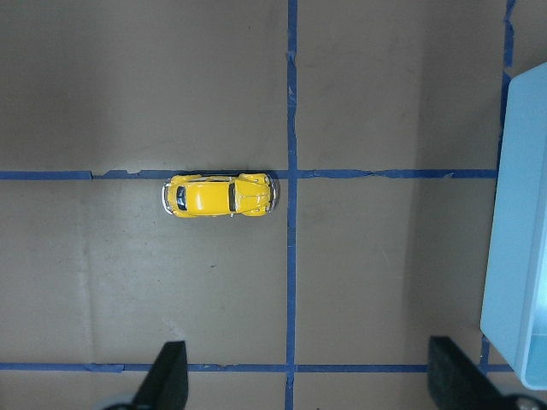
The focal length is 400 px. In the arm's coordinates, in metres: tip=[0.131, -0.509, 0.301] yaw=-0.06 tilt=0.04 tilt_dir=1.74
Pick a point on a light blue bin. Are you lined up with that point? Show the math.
Light blue bin: at (514, 322)
Spot straight below the gripper: (288, 234)
Gap right in the image ≈ 0.221 m
Gap up in the image ≈ -0.083 m
Image right, in the arm's axes = (cos(yaw), sin(yaw)) = (cos(-0.06), sin(-0.06)) = (0.998, -0.060)
Image up, in the arm's axes = (-sin(yaw), cos(yaw)) = (0.060, 0.998)
Move = gap right * image right + gap up * image up = 0.221 * (0.998, -0.060) + (-0.083) * (0.060, 0.998) = (0.216, -0.096) m
Target = tip + move = (0.131, -0.509) + (0.216, -0.096) = (0.347, -0.605) m
Distance to move = sqrt(0.216^2 + (-0.096)^2) = 0.236 m
Lined up (within 0.02 m)? 0.236 >= 0.02, so no
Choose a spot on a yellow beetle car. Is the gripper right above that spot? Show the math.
Yellow beetle car: at (248, 194)
Spot straight below the gripper: (288, 234)
Gap right in the image ≈ -0.043 m
Gap up in the image ≈ 0.051 m
Image right, in the arm's axes = (cos(yaw), sin(yaw)) = (cos(-0.06), sin(-0.06)) = (0.998, -0.060)
Image up, in the arm's axes = (-sin(yaw), cos(yaw)) = (0.060, 0.998)
Move = gap right * image right + gap up * image up = -0.043 * (0.998, -0.060) + 0.051 * (0.060, 0.998) = (-0.040, 0.053) m
Target = tip + move = (0.131, -0.509) + (-0.040, 0.053) = (0.091, -0.456) m
Distance to move = sqrt((-0.040)^2 + 0.053^2) = 0.066 m
Lined up (within 0.02 m)? 0.066 >= 0.02, so no
